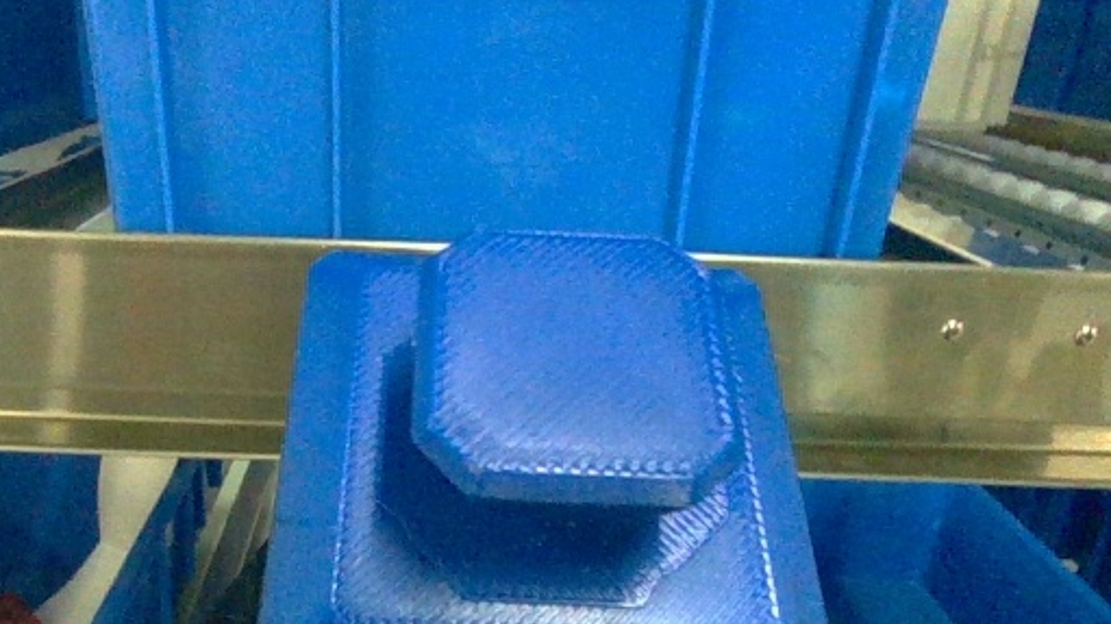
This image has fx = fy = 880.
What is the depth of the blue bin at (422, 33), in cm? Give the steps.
Physical size: about 30.6 cm
Endpoints: (89, 29), (933, 41)
Apparent size = sqrt((933 - 89)^2 + (41 - 29)^2) = 844 px
Depth = focal length * physical size / apparent size = 880 * 30.6 / 844 = 31.9 cm
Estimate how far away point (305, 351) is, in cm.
7.7
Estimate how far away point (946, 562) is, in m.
1.000
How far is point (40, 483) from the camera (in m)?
0.971
